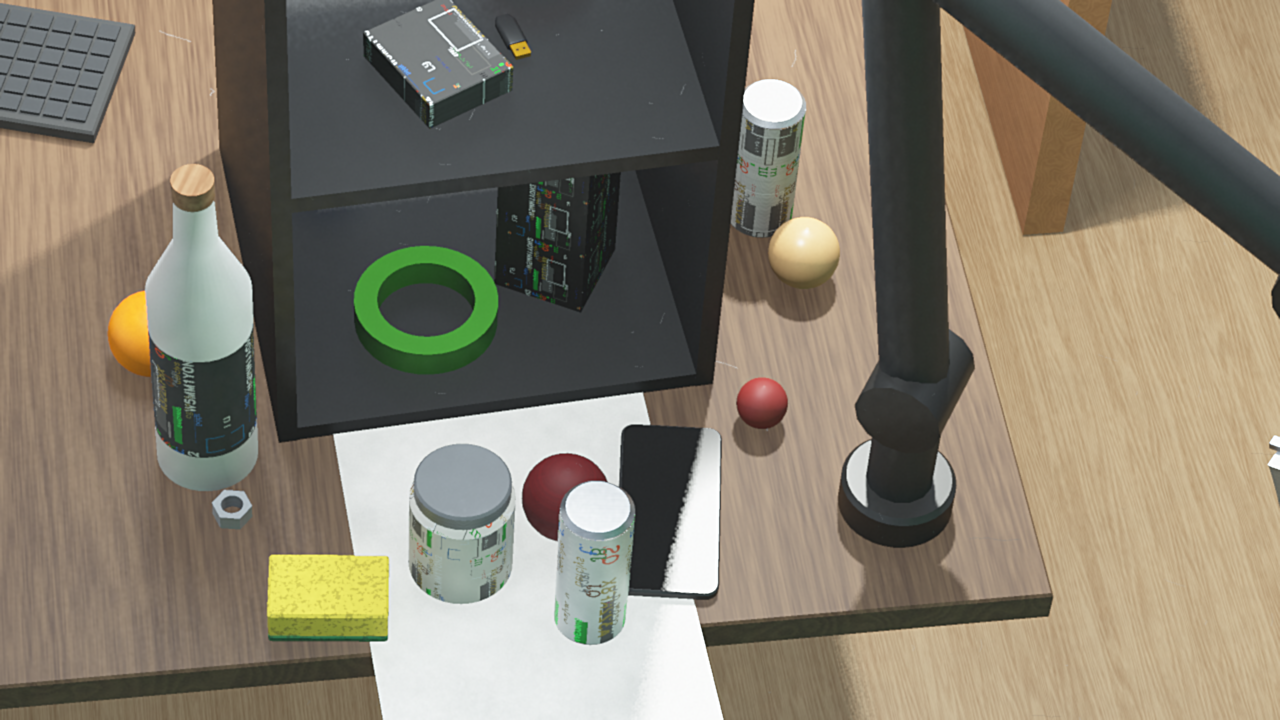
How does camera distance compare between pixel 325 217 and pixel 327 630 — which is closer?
pixel 327 630

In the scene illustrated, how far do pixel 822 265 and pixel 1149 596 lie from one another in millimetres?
879

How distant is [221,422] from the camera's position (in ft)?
8.835

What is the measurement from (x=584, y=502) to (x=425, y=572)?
0.152 m

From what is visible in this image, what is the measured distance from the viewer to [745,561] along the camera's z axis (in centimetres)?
273.5

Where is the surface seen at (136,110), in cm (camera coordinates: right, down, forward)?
(-41.2, -20.4, 300.0)

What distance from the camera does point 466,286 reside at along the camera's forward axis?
112.44 inches

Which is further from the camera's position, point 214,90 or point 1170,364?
point 1170,364

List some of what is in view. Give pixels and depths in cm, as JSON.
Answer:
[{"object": "box", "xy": [437, 62], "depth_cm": 264.0}, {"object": "can", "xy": [593, 562], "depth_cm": 259.6}]

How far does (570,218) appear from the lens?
9.148 feet

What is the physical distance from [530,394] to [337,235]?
0.221m

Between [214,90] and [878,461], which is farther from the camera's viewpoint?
[214,90]

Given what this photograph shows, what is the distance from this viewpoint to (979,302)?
3.857m

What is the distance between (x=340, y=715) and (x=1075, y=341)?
89.3 cm

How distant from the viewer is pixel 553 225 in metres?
2.802

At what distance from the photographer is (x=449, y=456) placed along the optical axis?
2.651m

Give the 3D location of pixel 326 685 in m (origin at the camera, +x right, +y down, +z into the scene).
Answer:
(-0.299, 0.310, 3.496)

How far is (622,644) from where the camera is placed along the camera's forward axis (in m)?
2.679
